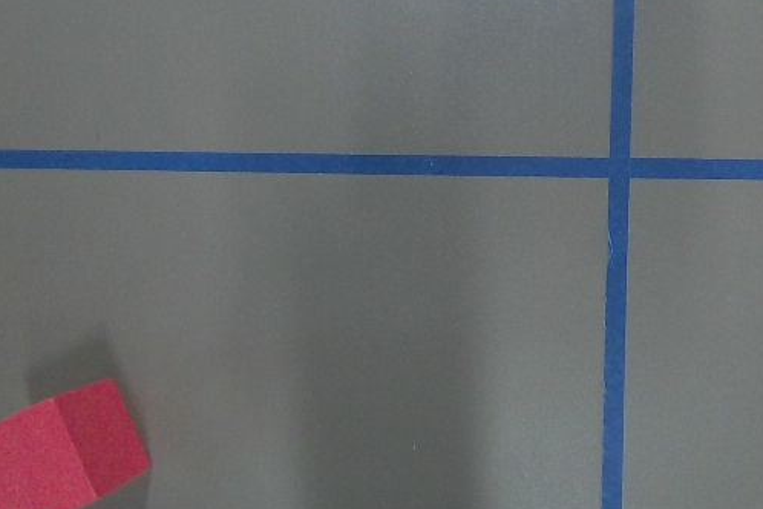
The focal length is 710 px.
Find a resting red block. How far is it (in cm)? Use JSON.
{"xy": [65, 453], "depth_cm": 31.6}
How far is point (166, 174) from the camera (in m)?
0.366
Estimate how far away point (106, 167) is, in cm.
36.7
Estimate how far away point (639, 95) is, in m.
0.348
